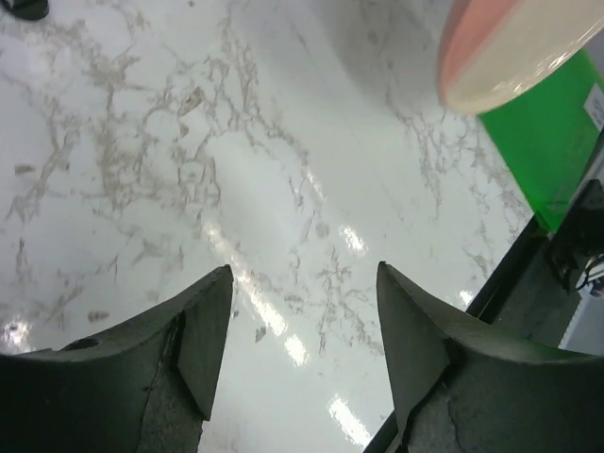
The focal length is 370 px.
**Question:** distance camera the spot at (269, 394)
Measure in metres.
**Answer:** About 0.262 m.

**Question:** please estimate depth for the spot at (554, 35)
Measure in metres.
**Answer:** About 0.254 m.

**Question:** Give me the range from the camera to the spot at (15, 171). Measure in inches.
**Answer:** About 7.8 in.

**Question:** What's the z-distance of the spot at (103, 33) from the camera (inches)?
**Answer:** About 8.9 in.

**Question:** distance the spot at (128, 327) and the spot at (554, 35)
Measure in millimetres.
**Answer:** About 314 mm.

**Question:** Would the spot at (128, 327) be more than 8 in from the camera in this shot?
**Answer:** No.

